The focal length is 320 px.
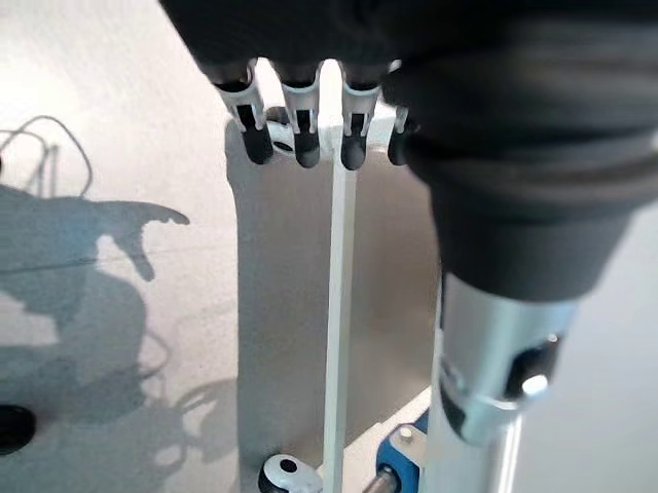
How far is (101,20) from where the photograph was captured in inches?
16.86

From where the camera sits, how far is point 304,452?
745 millimetres

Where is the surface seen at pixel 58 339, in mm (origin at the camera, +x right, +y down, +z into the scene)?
(-395, 106, 454)

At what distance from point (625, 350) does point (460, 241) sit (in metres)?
0.13

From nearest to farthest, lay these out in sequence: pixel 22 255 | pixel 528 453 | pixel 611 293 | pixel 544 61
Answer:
pixel 544 61 < pixel 611 293 < pixel 528 453 < pixel 22 255

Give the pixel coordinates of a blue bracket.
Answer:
[396, 456]

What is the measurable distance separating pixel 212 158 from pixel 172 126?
71mm

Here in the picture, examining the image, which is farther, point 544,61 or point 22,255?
point 22,255

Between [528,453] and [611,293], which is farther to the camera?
[528,453]

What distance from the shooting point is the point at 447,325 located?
7.6 cm

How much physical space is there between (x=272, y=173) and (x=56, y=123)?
311 mm

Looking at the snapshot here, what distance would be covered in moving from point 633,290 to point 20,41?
0.65m

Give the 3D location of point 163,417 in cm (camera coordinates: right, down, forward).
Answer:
(-29.3, 26.1, 54.7)

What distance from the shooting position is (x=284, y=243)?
25.18 inches

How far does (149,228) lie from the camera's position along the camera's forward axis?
50.3 centimetres

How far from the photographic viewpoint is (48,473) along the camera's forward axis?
1.490 feet

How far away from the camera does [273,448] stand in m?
0.69

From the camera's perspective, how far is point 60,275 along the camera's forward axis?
1.473 feet
